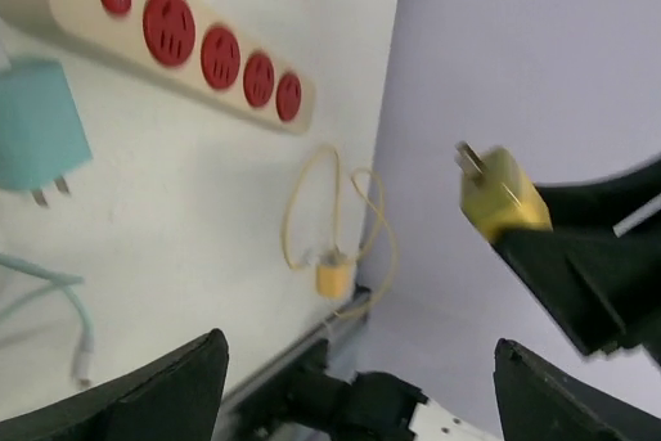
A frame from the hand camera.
The teal charger sits 6 inches from the gripper's fingertips.
For the fingertips to be even with the power strip, the arm must advance 6 inches.
Compared with the fingertips, the yellow plug seen at (x=500, y=199) sits off to the side by 2 inches to the right.
The gripper's remaining advance to be level with the yellow plug seen at (x=500, y=199) is 4 inches.
The lateral shift required before the jaws line up with the power strip is 4 inches to the left.
